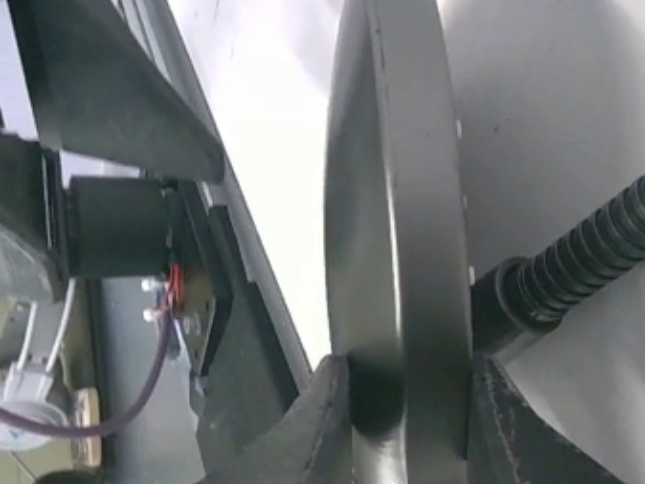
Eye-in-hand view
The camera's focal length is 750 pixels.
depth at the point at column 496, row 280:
16.3 cm
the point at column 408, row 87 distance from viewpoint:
12.4 cm
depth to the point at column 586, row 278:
14.7 cm
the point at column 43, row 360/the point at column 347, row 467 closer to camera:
the point at column 347, row 467
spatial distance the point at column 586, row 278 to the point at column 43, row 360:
76.1 cm
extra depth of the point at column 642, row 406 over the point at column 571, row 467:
6.0 cm
